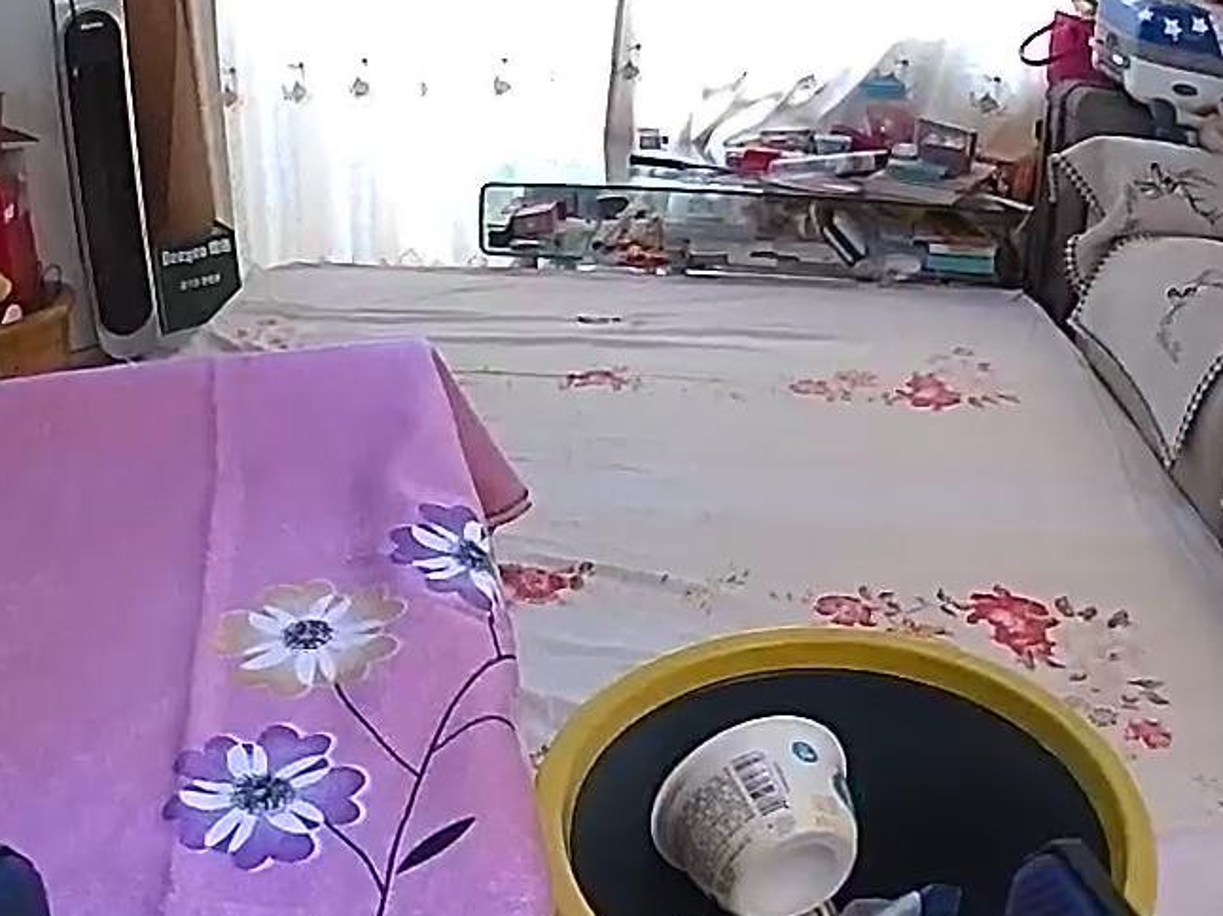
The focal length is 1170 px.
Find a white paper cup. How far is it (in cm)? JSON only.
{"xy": [756, 814], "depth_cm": 46.8}
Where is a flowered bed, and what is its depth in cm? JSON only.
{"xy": [822, 451], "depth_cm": 175.6}
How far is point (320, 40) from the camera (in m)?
2.795
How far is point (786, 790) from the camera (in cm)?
47.1
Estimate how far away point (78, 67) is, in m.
2.264
